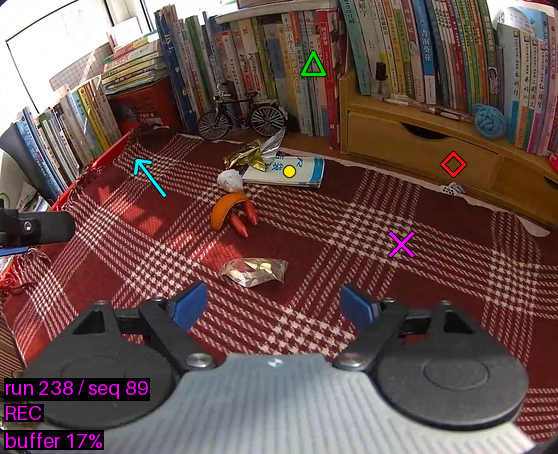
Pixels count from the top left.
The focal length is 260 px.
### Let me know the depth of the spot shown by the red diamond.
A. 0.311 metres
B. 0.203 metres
A

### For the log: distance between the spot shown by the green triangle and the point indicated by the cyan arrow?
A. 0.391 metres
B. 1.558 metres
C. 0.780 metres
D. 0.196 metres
A

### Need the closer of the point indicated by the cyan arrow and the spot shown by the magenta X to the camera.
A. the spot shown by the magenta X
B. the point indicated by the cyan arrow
A

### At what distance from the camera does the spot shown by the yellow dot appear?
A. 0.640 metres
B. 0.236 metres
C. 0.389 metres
C

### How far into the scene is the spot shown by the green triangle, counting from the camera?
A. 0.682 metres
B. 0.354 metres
B

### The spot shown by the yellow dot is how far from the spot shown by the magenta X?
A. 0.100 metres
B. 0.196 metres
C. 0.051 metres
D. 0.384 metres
B

